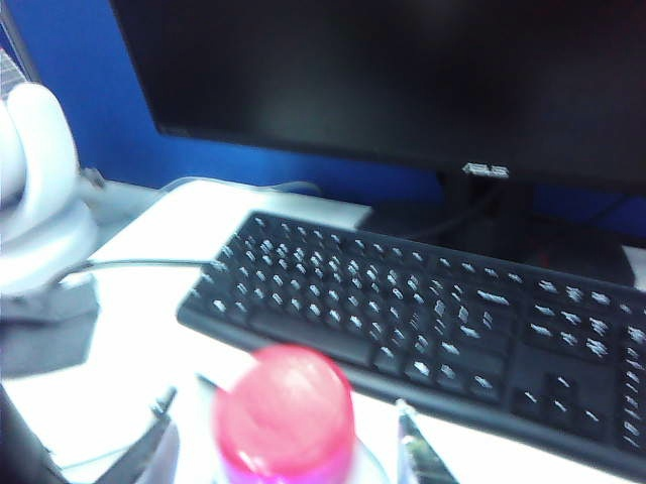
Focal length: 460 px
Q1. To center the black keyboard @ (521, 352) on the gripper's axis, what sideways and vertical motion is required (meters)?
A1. Right 0.149 meters; down 0.171 meters

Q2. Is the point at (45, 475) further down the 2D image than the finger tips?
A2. Yes

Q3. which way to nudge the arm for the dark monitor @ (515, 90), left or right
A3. Right

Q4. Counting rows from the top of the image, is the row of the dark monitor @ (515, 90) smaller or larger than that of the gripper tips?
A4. Smaller

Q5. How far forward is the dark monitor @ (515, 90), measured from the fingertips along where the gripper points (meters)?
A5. 0.242 meters

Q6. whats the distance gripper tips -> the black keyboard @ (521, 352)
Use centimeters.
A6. 29.7 centimeters

